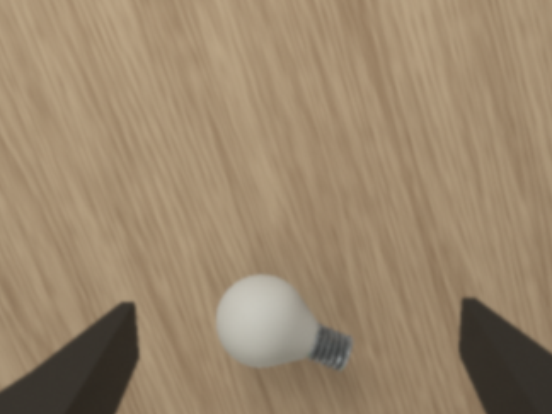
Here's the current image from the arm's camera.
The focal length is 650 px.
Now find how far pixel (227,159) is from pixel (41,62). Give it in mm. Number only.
86
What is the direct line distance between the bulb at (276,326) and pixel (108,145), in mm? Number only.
105
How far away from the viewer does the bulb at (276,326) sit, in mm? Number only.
261
